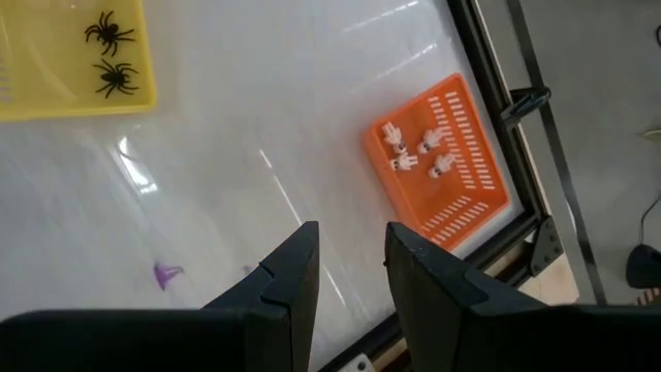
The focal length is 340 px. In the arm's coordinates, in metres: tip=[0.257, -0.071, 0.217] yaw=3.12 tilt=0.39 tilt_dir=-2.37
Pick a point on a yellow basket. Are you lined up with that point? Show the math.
Yellow basket: pixel (58, 32)
Going straight down, the gripper lands at: (274, 185)
Offset right in the image ≈ -0.166 m
Offset up in the image ≈ 0.121 m
Image right, in the arm's axes = (cos(yaw), sin(yaw)) = (cos(3.12), sin(3.12)) = (-1.000, 0.022)
Image up, in the arm's axes = (-sin(yaw), cos(yaw)) = (-0.022, -1.000)
Move = offset right × image right + offset up × image up = -0.166 × (-1.000, 0.022) + 0.121 × (-0.022, -1.000) = (0.163, -0.125) m
Target = tip + move = (0.257, -0.071) + (0.163, -0.125) = (0.420, -0.196) m
Length of the move = √(0.163² + (-0.125)²) = 0.205 m
Lined up (within 0.02 m)? 0.205 ≥ 0.02, so no
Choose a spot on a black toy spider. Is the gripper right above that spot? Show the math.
Black toy spider: pixel (108, 34)
Going straight down, the gripper lands at: (274, 185)
Offset right in the image ≈ -0.132 m
Offset up in the image ≈ 0.124 m
Image right, in the arm's axes = (cos(yaw), sin(yaw)) = (cos(3.12), sin(3.12)) = (-1.000, 0.022)
Image up, in the arm's axes = (-sin(yaw), cos(yaw)) = (-0.022, -1.000)
Move = offset right × image right + offset up × image up = -0.132 × (-1.000, 0.022) + 0.124 × (-0.022, -1.000) = (0.129, -0.127) m
Target = tip + move = (0.257, -0.071) + (0.129, -0.127) = (0.386, -0.198) m
Length of the move = √(0.129² + (-0.127)²) = 0.181 m
Lined up (within 0.02 m)? 0.181 ≥ 0.02, so no
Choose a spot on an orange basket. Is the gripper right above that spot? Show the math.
Orange basket: pixel (446, 205)
Going straight down, the gripper lands at: (274, 185)
Offset right in the image ≈ 0.201 m
Offset up in the image ≈ -0.028 m
Image right, in the arm's axes = (cos(yaw), sin(yaw)) = (cos(3.12), sin(3.12)) = (-1.000, 0.022)
Image up, in the arm's axes = (-sin(yaw), cos(yaw)) = (-0.022, -1.000)
Move = offset right × image right + offset up × image up = 0.201 × (-1.000, 0.022) + (-0.028) × (-0.022, -1.000) = (-0.200, 0.032) m
Target = tip + move = (0.257, -0.071) + (-0.200, 0.032) = (0.057, -0.039) m
Length of the move = √((-0.200)² + 0.032²) = 0.203 m
Lined up (within 0.02 m)? 0.203 ≥ 0.02, so no
